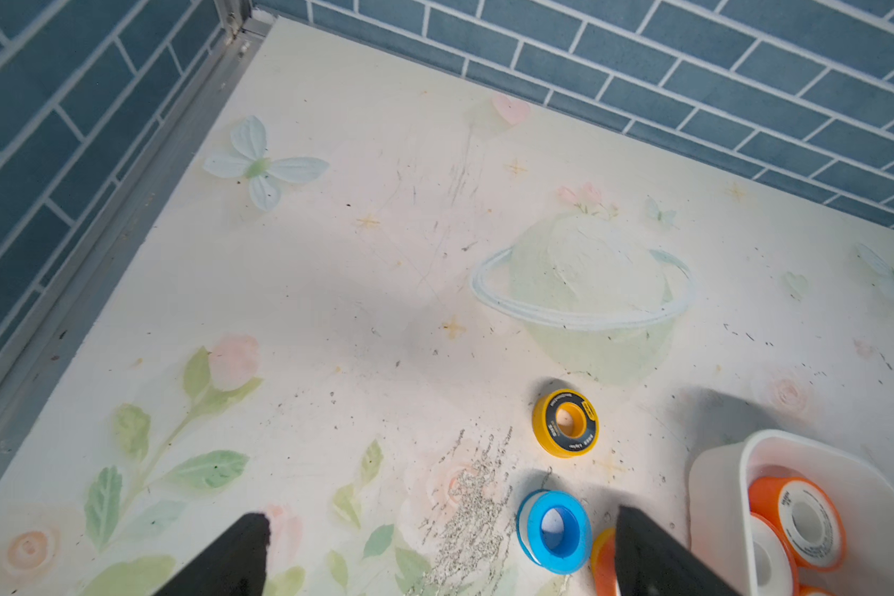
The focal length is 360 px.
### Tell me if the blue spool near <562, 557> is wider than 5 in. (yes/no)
No.

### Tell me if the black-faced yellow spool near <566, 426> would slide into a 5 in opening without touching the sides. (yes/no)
Yes.

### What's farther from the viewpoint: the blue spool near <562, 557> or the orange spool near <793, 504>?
The orange spool.

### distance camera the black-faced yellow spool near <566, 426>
Roughly 13.0 in.

